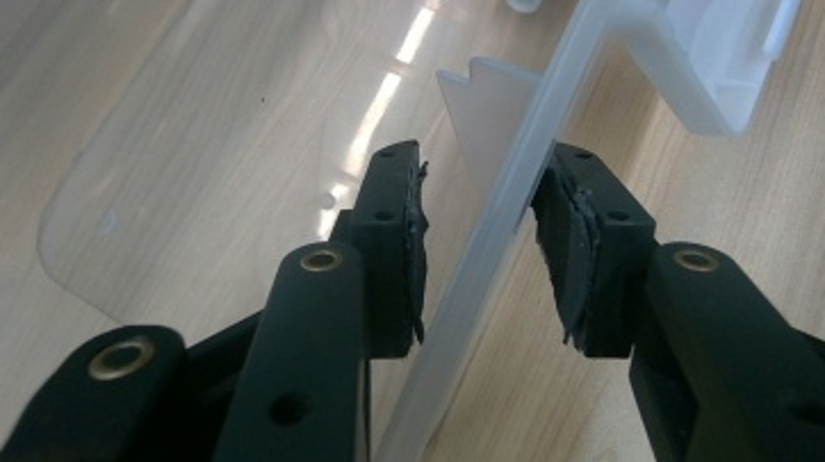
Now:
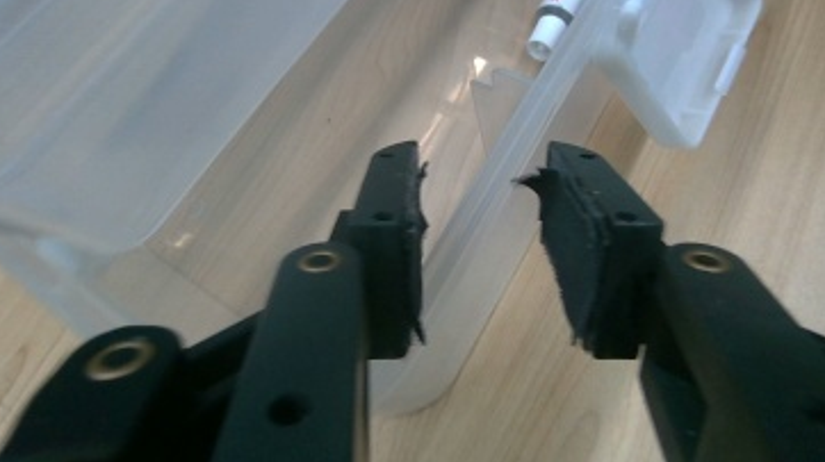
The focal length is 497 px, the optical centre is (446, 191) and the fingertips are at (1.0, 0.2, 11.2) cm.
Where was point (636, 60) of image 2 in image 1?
[673, 22]
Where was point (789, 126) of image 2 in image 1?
out of view
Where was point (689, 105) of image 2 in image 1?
[727, 74]
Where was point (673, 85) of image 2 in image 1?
[703, 45]
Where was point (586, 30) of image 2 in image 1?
out of view
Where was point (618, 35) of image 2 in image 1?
out of view
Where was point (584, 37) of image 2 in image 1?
out of view
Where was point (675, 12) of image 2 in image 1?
out of view
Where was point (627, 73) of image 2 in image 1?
[659, 41]
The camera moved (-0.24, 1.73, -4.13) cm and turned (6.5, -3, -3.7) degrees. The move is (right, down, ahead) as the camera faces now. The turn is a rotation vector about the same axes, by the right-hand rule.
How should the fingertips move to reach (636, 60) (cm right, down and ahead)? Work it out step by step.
In image 1: (673, 22)
Lens distortion: small
Corrected for the turn = (673, 22) rotated by (-6.5, 3, 3.7) degrees = (707, 95)
Shift in x = 707 - 636 = 71 px
Pixels from centre = 707 - 446 = 261 px
Depth = (focal length · move right - pixels from centre · move ahead) / shift = (497 · (-0.24) - 261 · (-4.13)) / 71 = (-119.28 - (-1077.93)) / 71 = 958.65 / 71 = 13.5 cm
Right of the camera = (x - centre x) · depth / focal length = (636 - 446) · 13.5 / 497 = 5.2 cm
Down from the camera = (y - centre y) · depth / focal length = (60 - 191) · 13.5 / 497 = -3.6 cm
From the fingertips = (right, down, depth) - fingertips = (5.2, -3.6, 13.5) - (1.0, 0.2, 11.2) = (4.2, -3.8, 2.3) cm
Is that point where the fingertips would close? no
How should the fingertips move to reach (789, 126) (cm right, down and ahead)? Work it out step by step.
In image 1: out of view, so can't triangulate
Depth by eye ≈ 20.4 cm
Right of the camera = (x - centre x) · depth / focal length = (789 - 446) · 20.4 / 497 = 14.1 cm
Down from the camera = (y - centre y) · depth / focal length = (126 - 191) · 20.4 / 497 = -2.7 cm
From the fingertips = (right, down, depth) - fingertips = (14.1, -2.7, 20.4) - (1.0, 0.2, 11.2) = (13.1, -2.9, 9.2) cm
Is that point where the fingertips would close? no
